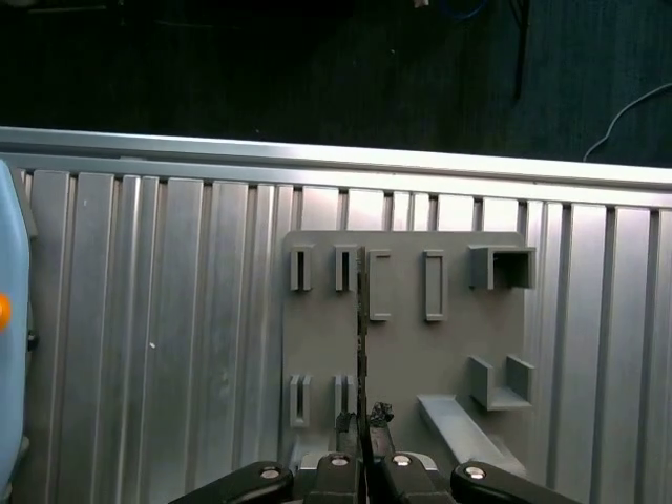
The direct distance between pixel (61, 301) and the table at pixel (159, 316) works out to 87 millimeters.
The fixture at pixel (420, 358) lies at a distance from pixel (512, 60) of about 1155 millimeters.
Measured point to point, pixel (181, 27) and pixel (368, 104) are 579 millimeters apart.
As far as I can tell, the table at pixel (159, 316) is 361 millimeters from the camera.
The nearer to the camera, of the fixture at pixel (420, 358) and pixel (368, 104), is the fixture at pixel (420, 358).
The z-distance from the camera to pixel (329, 89) is 1180 millimeters.
Between pixel (319, 71) and pixel (470, 376), the one that lies farther from the camera is pixel (319, 71).
